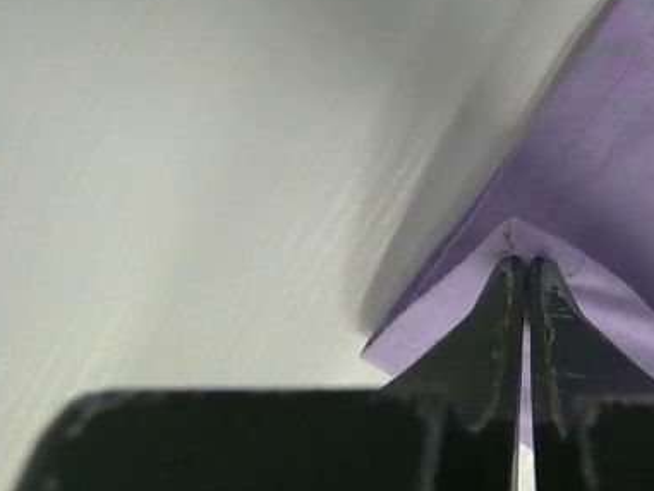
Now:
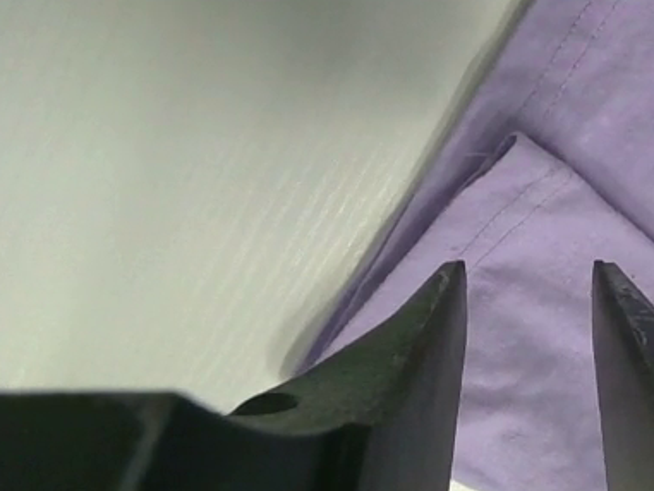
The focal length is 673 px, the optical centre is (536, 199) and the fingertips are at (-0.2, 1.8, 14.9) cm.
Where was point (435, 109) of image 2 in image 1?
[532, 77]
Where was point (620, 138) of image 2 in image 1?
out of view
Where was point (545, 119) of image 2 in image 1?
[641, 93]
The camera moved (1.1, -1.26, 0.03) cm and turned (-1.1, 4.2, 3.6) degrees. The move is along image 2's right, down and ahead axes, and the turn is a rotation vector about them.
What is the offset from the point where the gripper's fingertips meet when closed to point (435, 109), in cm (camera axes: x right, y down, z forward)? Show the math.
Match in image 1: (532, 77)
Lens distortion: small
With the camera's turn undone = (532, 77) rotated by (1.1, -4.2, -3.6) degrees = (474, 65)
Parallax in y = 65 − 109 = -44 px
Pixels from centre = 65 − 199 = -134 px
Depth = (focal length × move down − pixels from centre × move ahead) / parallax = (673 × (-1.26) − (-134) × 0.03) / (-44) = (-847.98 − (-4.02)) / (-44) = -843.96 / (-44) = 19.2 cm
Right of the camera = (x − centre x) × depth / focal length = (435 − 536) × 19.2 / 673 = -2.9 cm
Down from the camera = (y − centre y) × depth / focal length = (109 − 199) × 19.2 / 673 = -2.6 cm
Offset = (right, down, depth) − fingertips = (-2.9, -2.6, 19.2) − (-0.2, 1.8, 14.9) = (-2.7, -4.4, 4.3) cm
Between the fingers? no
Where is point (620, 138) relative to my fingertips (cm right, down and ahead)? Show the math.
Match in image 1: out of view, so can't triangulate
Estimated depth ≈ 19.6 cm
Right of the camera = (x − centre x) × depth / focal length = (620 − 536) × 19.6 / 673 = 2.4 cm
Down from the camera = (y − centre y) × depth / focal length = (138 − 199) × 19.6 / 673 = -1.8 cm
Offset = (right, down, depth) − fingertips = (2.4, -1.8, 19.6) − (-0.2, 1.8, 14.9) = (2.6, -3.6, 4.7) cm
Between the fingers? no
